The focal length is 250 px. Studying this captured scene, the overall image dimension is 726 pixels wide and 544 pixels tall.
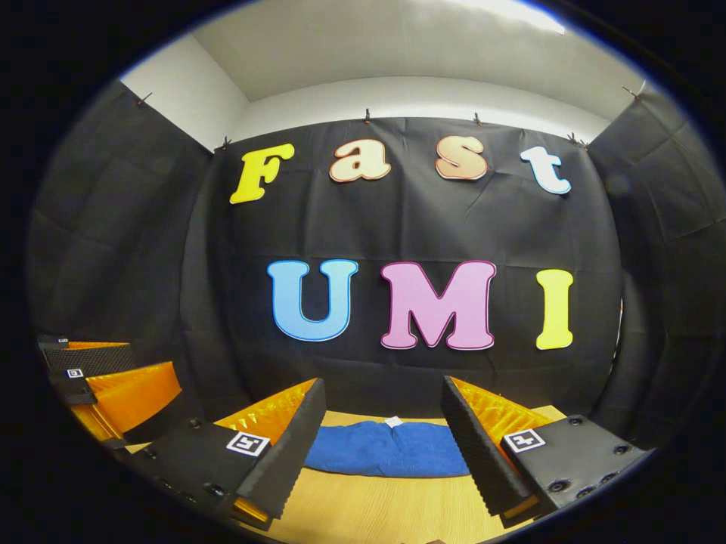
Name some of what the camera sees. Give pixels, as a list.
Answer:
- table [373,513]

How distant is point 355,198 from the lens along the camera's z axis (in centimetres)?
73.7

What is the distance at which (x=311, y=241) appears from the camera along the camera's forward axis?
764 mm

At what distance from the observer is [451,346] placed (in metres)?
0.66

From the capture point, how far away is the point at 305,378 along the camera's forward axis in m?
0.79

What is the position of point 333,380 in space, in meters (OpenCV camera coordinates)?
(-0.108, 0.424, 0.760)

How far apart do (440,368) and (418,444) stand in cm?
28.4

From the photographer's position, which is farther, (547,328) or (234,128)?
(234,128)

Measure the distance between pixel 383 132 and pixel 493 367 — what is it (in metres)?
0.97

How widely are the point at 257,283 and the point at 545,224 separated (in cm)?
100.0

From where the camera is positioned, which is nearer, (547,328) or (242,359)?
(547,328)

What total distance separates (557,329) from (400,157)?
81.9 centimetres

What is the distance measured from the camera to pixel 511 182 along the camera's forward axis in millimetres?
625

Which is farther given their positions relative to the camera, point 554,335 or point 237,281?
point 237,281

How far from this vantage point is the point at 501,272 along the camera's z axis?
2.070 ft

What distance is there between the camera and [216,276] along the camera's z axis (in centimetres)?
78.8

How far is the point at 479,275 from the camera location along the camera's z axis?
64.6 centimetres

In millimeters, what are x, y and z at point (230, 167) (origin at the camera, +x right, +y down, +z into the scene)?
(-550, -488, 804)
